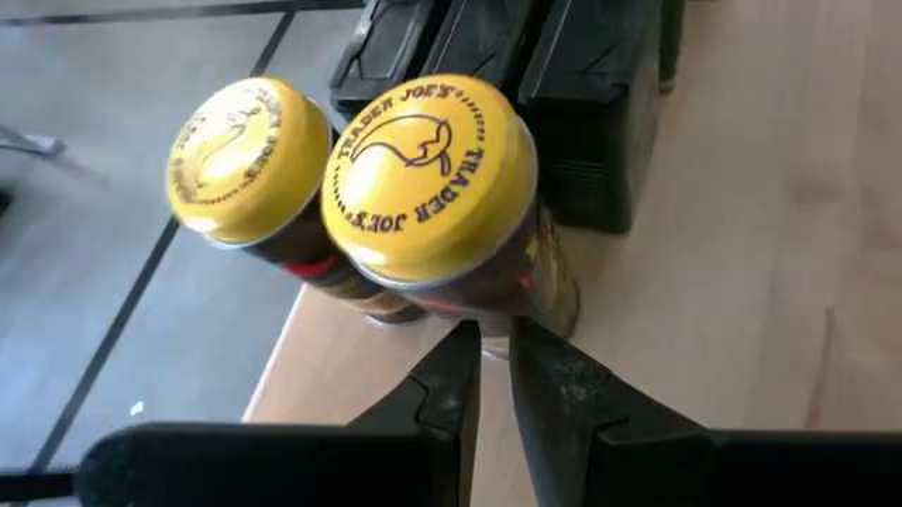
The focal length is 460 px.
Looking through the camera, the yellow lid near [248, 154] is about 12 centimetres away.
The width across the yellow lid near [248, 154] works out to 5 centimetres.
